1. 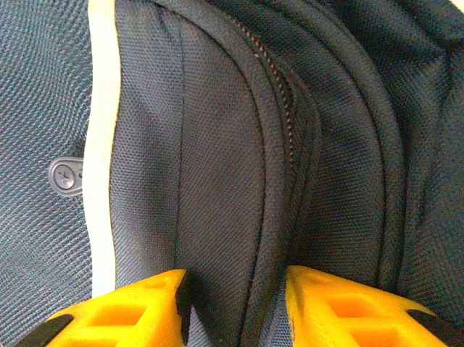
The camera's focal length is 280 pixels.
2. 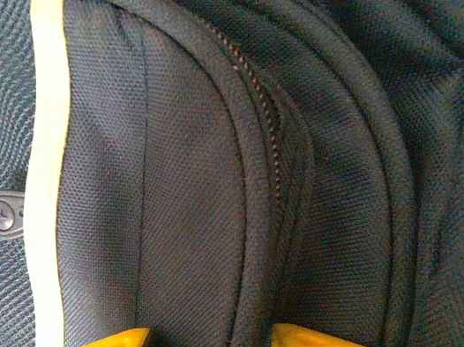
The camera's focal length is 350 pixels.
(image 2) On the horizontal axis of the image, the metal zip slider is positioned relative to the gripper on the left.
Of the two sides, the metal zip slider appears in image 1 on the left.
